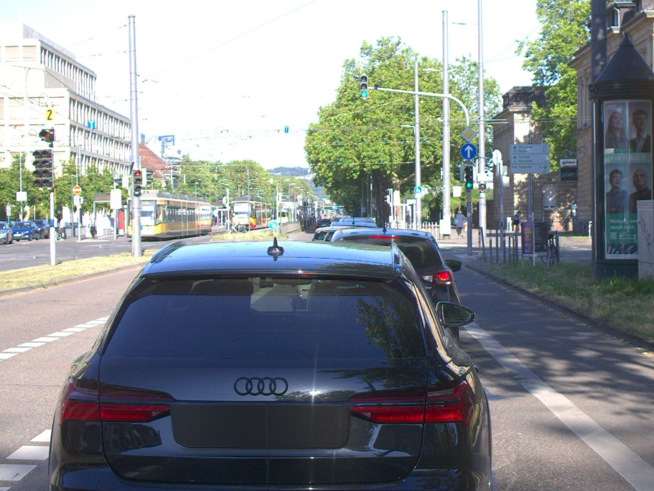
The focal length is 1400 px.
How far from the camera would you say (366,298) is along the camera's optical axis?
565cm

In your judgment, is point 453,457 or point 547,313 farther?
point 547,313

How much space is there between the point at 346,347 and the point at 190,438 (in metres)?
0.70

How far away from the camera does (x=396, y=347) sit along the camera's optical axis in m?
5.17

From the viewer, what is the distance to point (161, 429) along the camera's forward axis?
523 centimetres

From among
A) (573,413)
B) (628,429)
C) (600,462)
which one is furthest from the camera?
(573,413)

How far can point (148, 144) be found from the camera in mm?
50300

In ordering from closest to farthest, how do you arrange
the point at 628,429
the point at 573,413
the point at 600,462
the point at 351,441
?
the point at 351,441 → the point at 600,462 → the point at 628,429 → the point at 573,413

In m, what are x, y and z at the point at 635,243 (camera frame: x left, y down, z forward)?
(-6.63, -0.04, 30.00)

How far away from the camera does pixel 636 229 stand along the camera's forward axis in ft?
98.4

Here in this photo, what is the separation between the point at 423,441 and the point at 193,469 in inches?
33.9

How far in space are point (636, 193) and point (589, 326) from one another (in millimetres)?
9763

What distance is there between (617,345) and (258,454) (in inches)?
525

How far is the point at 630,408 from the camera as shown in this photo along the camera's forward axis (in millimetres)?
11763

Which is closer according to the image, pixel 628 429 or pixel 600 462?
pixel 600 462

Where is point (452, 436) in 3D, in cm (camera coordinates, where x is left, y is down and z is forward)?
(-47, 71, 527)

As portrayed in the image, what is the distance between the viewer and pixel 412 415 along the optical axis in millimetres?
5209

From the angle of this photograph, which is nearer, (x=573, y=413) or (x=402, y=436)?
(x=402, y=436)

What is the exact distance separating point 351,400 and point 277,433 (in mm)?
295

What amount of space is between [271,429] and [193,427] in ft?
1.08

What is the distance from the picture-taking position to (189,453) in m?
4.98

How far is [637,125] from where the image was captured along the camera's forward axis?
29910mm

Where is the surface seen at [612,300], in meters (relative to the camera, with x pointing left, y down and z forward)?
(-4.73, 0.91, 23.13)
